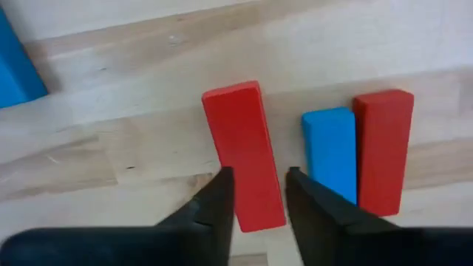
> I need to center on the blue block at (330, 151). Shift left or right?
right
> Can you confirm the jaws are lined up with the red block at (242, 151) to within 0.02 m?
Yes.
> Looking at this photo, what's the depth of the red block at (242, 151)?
Estimated at 0.124 m.
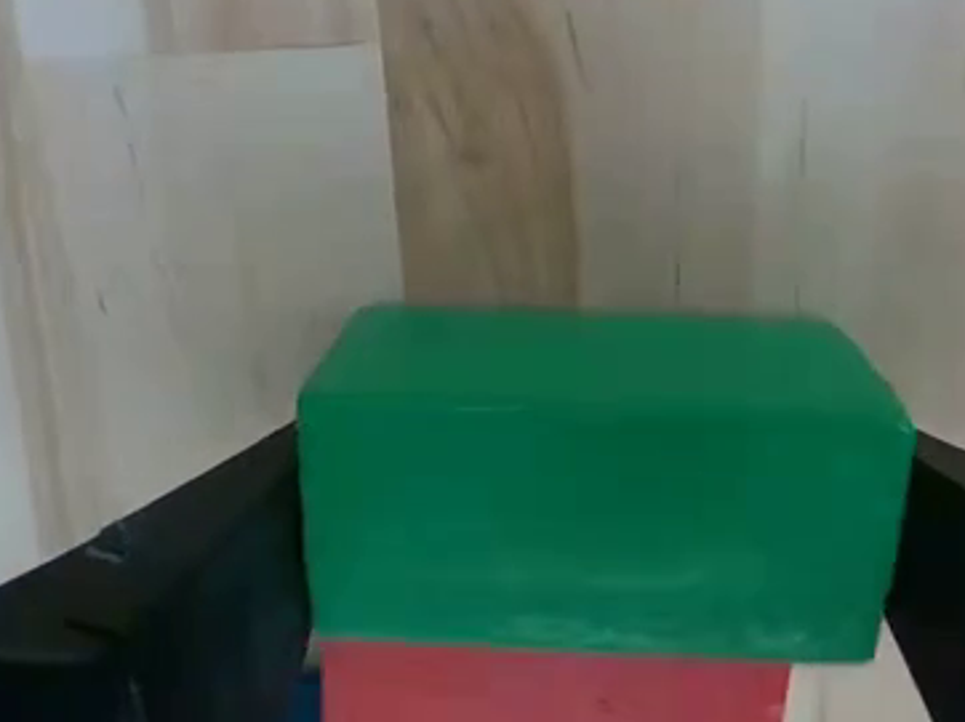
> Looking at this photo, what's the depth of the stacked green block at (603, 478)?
Estimated at 0.086 m.
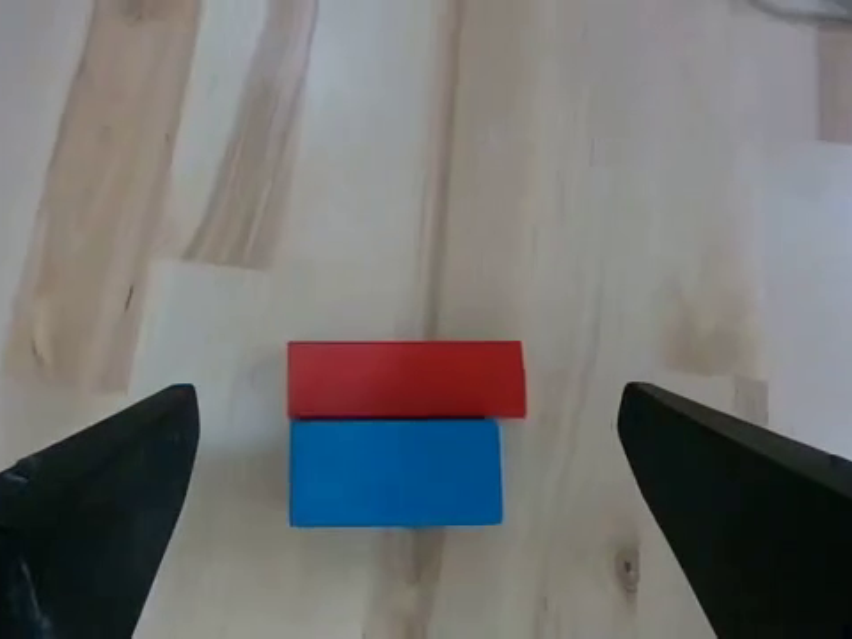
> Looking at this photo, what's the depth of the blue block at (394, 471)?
Estimated at 0.162 m.
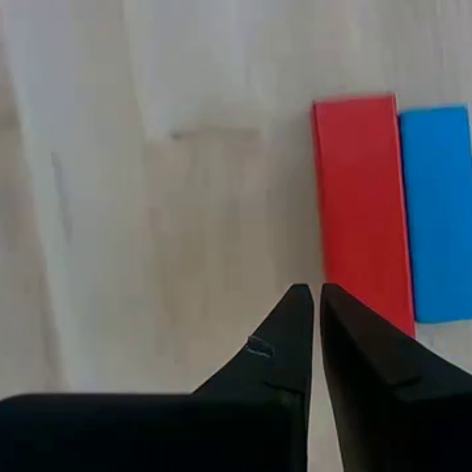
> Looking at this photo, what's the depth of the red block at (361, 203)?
Estimated at 0.142 m.
